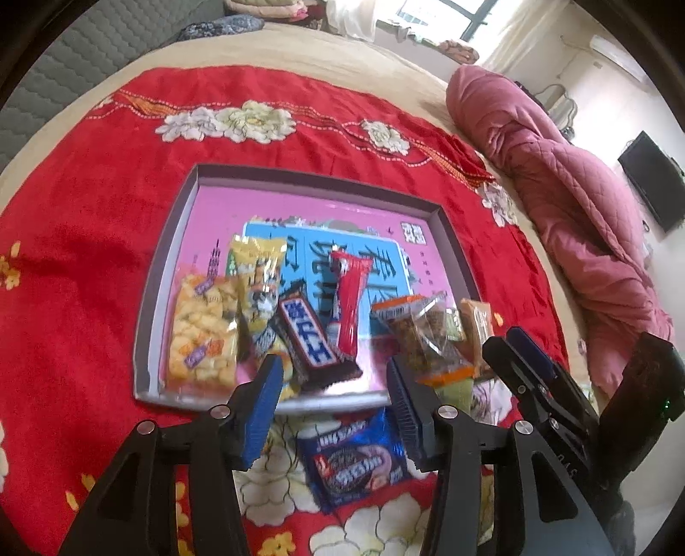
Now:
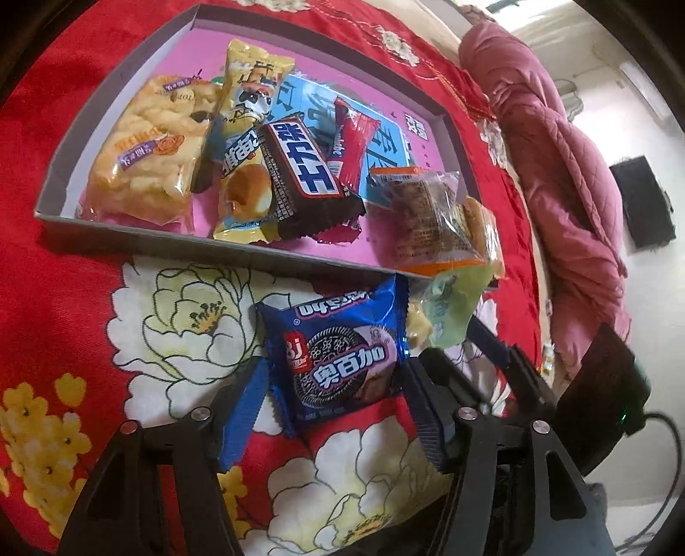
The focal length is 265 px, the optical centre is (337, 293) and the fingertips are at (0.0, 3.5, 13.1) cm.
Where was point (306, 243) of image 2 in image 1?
[323, 387]
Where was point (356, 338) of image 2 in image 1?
[360, 454]
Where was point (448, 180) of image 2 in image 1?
[433, 305]
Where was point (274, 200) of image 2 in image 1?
[294, 370]
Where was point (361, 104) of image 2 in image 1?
[358, 234]
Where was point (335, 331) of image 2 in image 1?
[345, 451]
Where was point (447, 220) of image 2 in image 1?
[433, 345]
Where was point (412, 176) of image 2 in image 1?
[404, 308]
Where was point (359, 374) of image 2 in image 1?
[366, 475]
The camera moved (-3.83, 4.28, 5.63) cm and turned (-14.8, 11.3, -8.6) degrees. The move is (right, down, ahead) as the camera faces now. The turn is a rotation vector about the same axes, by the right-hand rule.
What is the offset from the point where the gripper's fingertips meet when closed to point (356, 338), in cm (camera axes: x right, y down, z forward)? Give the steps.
Match in image 1: (360, 454)
Lens distortion: significant, but it mostly cancels in the depth
Corrected for the turn = (360, 454) rotated by (14.8, -11.3, 8.6) degrees = (291, 370)
Shift in x = 291 - 356 = -65 px
Pixels from centre = 291 - 337 = -46 px
Depth = (focal length * move right - pixels from centre * move ahead) / shift = (265 * (-3.83) - (-46) * 5.63) / (-65) = (-1014.95 - (-258.98)) / (-65) = -755.97 / (-65) = 11.6 cm
Right of the camera = (x - centre x) * depth / focal length = (356 - 337) * 11.6 / 265 = 0.8 cm
Down from the camera = (y - centre y) * depth / focal length = (338 - 293) * 11.6 / 265 = 2.0 cm
From the fingertips = (right, down, depth) - fingertips = (0.8, 2.0, 11.6) - (0.0, 3.5, 13.1) = (0.8, -1.5, -1.5) cm
Would the fingertips close on that exact spot? maybe
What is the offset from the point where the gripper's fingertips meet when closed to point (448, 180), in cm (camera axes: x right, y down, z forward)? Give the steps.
Match in image 1: (433, 305)
Lens distortion: too large to triangulate
Depth by eye ≈ 16.3 cm
Right of the camera ≈ 7.8 cm
Down from the camera ≈ -8.0 cm
From the fingertips = (right, down, depth) - fingertips = (7.8, -8.0, 16.3) - (0.0, 3.5, 13.1) = (7.8, -11.5, 3.2) cm
Would the fingertips close on that exact spot? no
